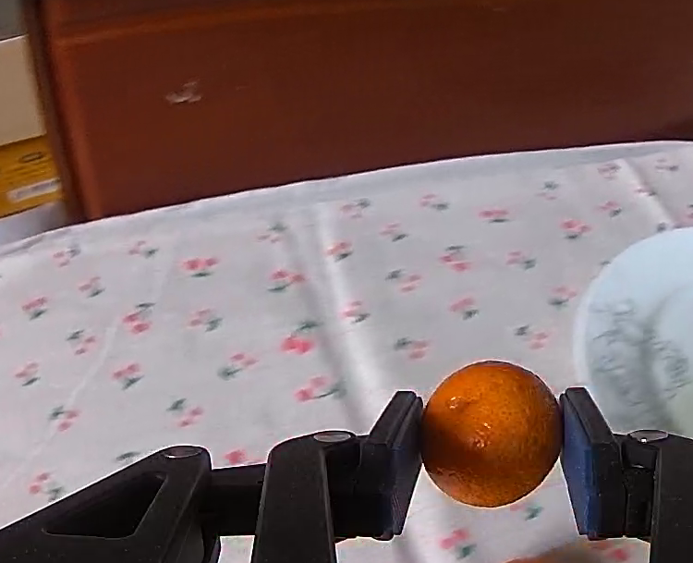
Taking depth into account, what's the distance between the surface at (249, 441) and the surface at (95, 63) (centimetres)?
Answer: Approx. 17.8 cm.
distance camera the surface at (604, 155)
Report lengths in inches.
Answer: Approx. 15.3 in.
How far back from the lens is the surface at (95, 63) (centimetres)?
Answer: Approx. 29.1 cm.
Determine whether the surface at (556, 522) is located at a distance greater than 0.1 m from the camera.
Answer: Yes.
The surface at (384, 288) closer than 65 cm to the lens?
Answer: Yes.
